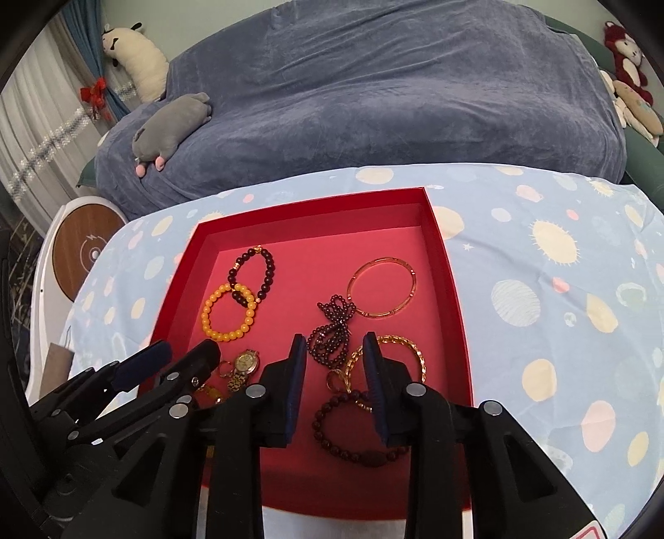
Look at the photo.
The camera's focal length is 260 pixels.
depth from camera for point 517,273
[inches]
8
Measure the straight-line distance from point 174,339 to point 428,311. [inches]
9
Could you estimate how far point 415,139 is from the camera? [inches]
24
Point 412,437 vs point 428,311: is the first one farther from the camera? (yes/no)
No
So how far away from us is point 178,357 in this picture? [inches]
8
Q: distance between point 388,300 and point 415,139? [inches]
24
